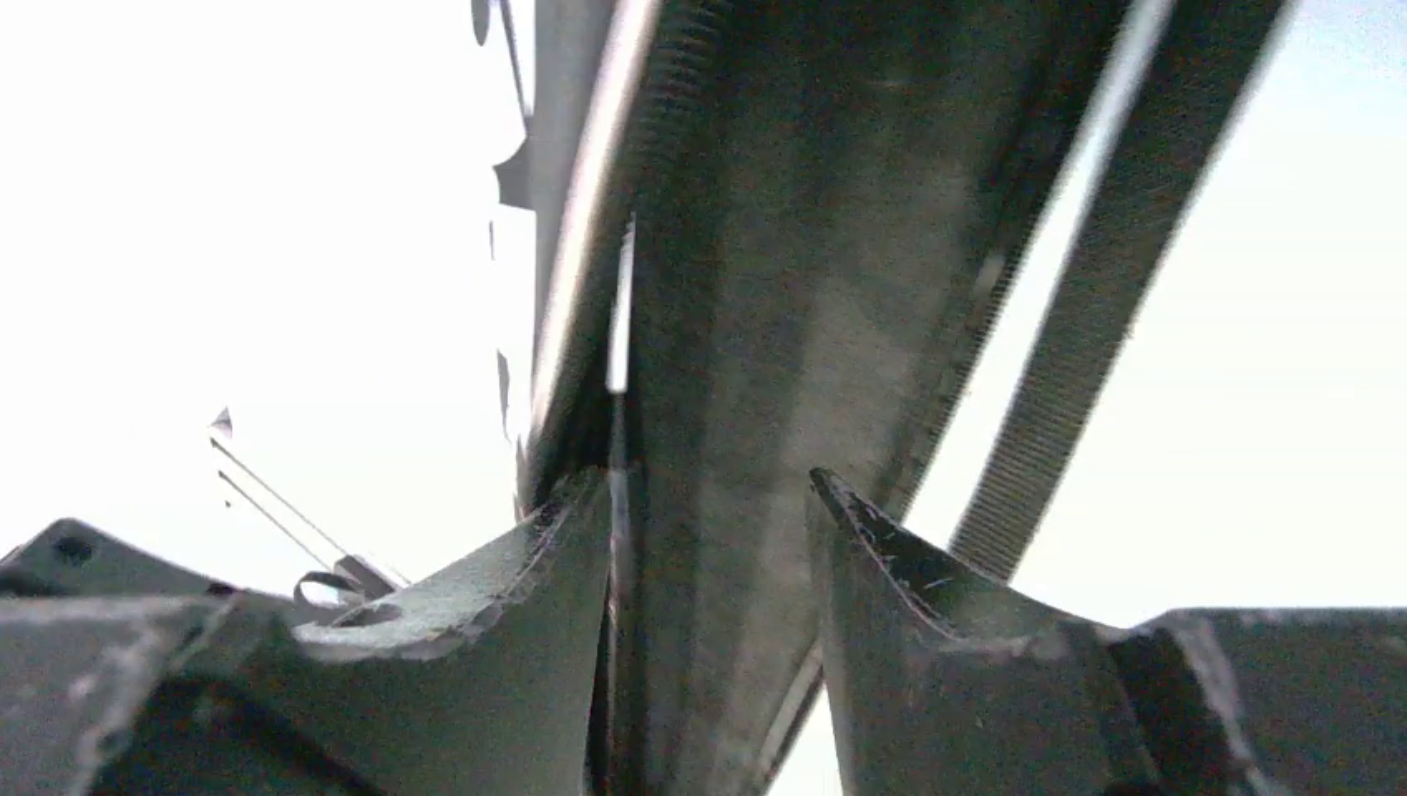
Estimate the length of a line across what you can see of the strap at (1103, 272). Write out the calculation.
Actual size: about 1.6 cm
Endpoints: (1071, 257), (1146, 292)
Size in pixels = sqrt((1146 - 1071)^2 + (292 - 257)^2) = 83 px
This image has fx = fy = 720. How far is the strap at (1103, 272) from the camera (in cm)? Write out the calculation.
Distance from the camera = focal length * actual size / size in pixels = 720 * 1.6 / 83 = 13.9 cm
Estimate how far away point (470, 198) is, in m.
0.275
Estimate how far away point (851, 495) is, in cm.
12.4
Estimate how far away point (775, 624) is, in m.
0.222
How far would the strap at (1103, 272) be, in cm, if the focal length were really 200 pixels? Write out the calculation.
Distance from the camera = focal length * actual size / size in pixels = 200 * 1.6 / 83 = 3.9 cm
